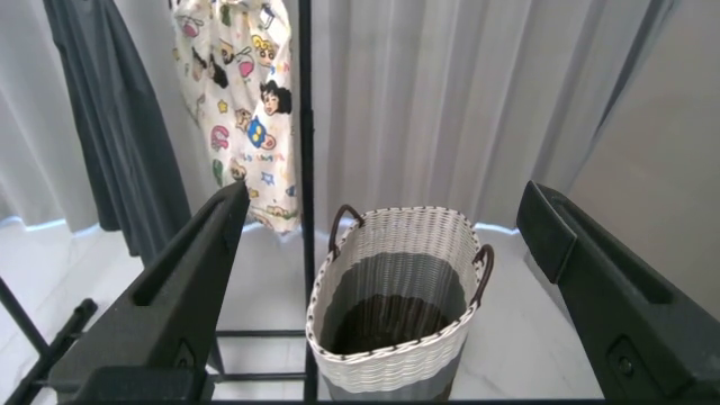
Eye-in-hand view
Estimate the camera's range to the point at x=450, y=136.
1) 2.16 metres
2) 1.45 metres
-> 2
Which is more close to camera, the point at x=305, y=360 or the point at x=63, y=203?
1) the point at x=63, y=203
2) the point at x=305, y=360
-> 2
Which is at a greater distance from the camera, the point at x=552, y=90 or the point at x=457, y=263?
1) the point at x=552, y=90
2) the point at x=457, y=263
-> 1
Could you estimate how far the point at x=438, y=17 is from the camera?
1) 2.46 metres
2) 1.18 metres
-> 2
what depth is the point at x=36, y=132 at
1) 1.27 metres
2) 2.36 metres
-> 1
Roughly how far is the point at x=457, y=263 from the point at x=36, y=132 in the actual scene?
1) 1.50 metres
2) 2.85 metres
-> 1
